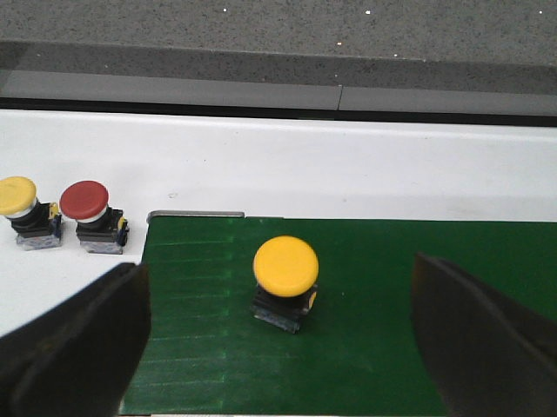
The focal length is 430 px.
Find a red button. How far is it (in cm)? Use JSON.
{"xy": [83, 200], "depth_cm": 35.4}
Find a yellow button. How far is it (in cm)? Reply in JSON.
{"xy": [285, 261], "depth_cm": 26.6}
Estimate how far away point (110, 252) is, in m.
0.404
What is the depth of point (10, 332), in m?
0.073
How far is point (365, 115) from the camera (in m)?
0.519
